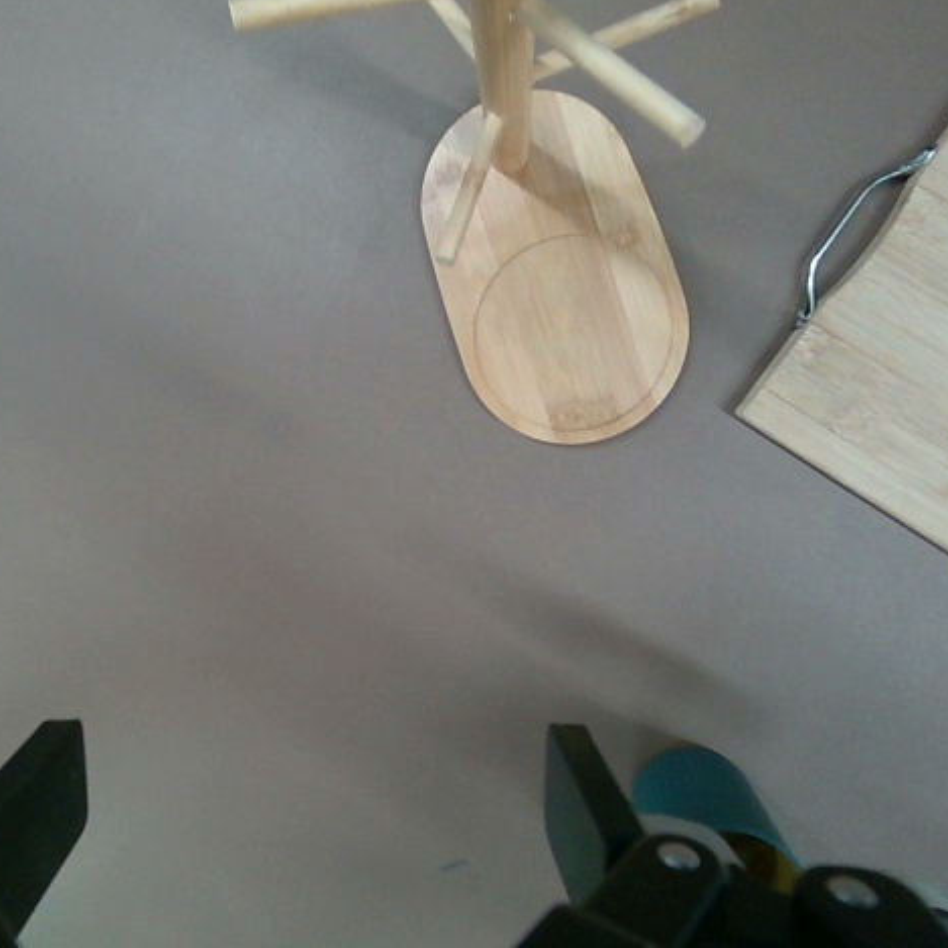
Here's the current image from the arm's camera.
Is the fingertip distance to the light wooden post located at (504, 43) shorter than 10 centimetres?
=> no
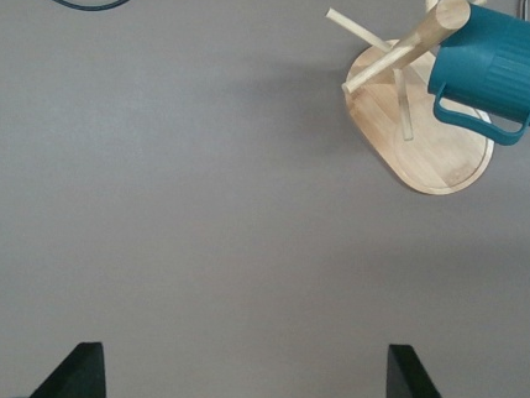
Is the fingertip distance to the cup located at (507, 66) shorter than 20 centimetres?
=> no
